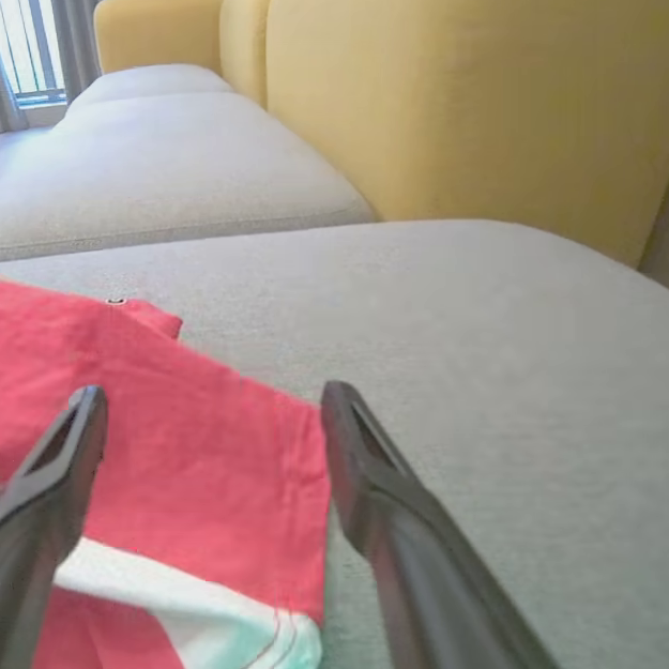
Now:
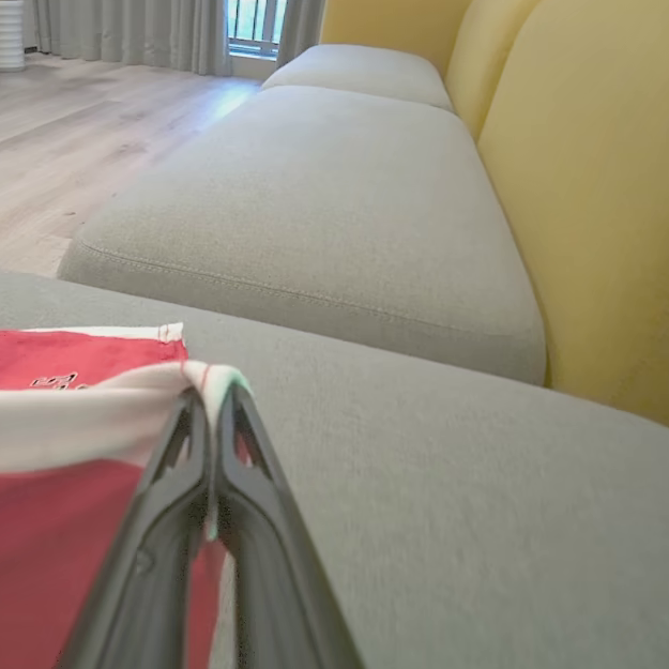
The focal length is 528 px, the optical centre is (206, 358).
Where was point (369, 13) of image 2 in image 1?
[138, 37]
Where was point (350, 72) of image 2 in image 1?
[140, 85]
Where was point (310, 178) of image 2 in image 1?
[143, 151]
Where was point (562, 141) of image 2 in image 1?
[328, 70]
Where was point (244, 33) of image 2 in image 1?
[28, 86]
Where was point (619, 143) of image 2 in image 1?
[366, 48]
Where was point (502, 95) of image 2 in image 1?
[272, 66]
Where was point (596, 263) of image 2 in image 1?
[383, 137]
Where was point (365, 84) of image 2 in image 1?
[157, 89]
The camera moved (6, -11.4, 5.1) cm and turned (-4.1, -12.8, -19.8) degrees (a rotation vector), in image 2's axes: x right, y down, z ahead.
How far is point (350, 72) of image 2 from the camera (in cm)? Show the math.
Same point in image 1: (140, 85)
Lens distortion: small
With the camera's turn undone = (140, 85) rotated by (4.1, 12.8, 19.8) degrees = (365, 45)
Parallax in y = 45 - 72 = -27 px
Pixels from centre = 45 - 358 = -313 px
Depth = (focal length * move down - pixels from centre * move ahead) / parallax = (528 * (-11.4) - (-313) * 5.1) / (-27) = (-6019.2 - (-1596.3)) / (-27) = -4422.9 / (-27) = 163.8 cm
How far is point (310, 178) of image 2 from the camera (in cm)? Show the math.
Same point in image 1: (143, 151)
Lens distortion: small
With the camera's turn undone = (143, 151) rotated by (4.1, 12.8, 19.8) degrees = (343, 115)
Parallax in y = 115 - 178 = -63 px
Pixels from centre = 115 - 358 = -243 px
Depth = (focal length * move down - pixels from centre * move ahead) / parallax = (528 * (-11.4) - (-243) * 5.1) / (-63) = (-6019.2 - (-1239.3)) / (-63) = -4779.9 / (-63) = 75.9 cm
